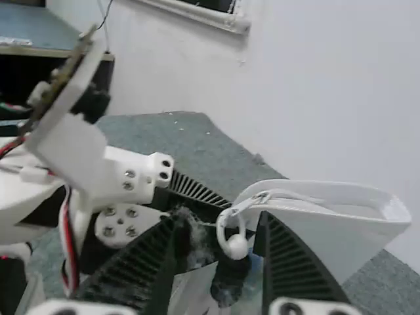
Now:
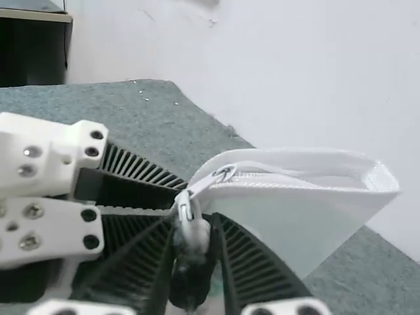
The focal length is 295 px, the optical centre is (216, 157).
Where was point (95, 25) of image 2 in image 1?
[135, 62]
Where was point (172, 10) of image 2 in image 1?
[206, 50]
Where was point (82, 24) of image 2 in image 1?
[122, 62]
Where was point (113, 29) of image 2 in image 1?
[151, 66]
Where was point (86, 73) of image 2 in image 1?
[124, 105]
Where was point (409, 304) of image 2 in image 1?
out of view
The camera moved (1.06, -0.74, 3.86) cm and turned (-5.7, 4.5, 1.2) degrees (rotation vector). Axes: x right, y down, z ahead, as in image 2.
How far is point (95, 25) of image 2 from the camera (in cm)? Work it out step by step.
Match in image 1: (135, 62)
Lens distortion: small
Corrected for the turn = (135, 62) rotated by (5.7, -4.5, -1.2) degrees = (103, 28)
Shift in x = 103 - 95 = 8 px, too small to triangulate
Depth by eye ~ 97.3 cm
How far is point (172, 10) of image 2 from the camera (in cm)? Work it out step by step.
Match in image 1: (206, 50)
Lens distortion: small
Corrected for the turn = (206, 50) rotated by (5.7, -4.5, -1.2) degrees = (179, 15)
Shift in x = 179 - 172 = 7 px, too small to triangulate
Depth by eye ~ 69.1 cm
